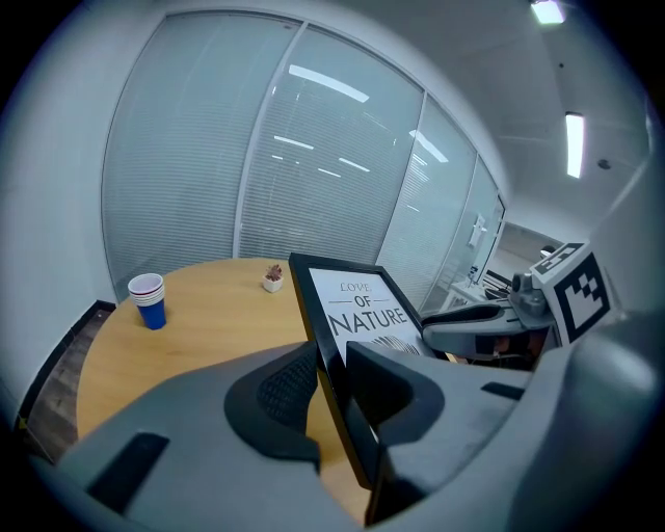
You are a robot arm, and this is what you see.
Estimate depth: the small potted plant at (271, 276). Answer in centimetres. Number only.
50
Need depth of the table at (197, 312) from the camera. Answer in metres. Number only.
0.32
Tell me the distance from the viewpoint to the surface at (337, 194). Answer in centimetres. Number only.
103
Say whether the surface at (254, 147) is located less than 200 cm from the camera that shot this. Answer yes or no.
Yes.
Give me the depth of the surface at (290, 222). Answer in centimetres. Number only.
100
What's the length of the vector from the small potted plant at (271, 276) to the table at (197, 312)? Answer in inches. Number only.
10
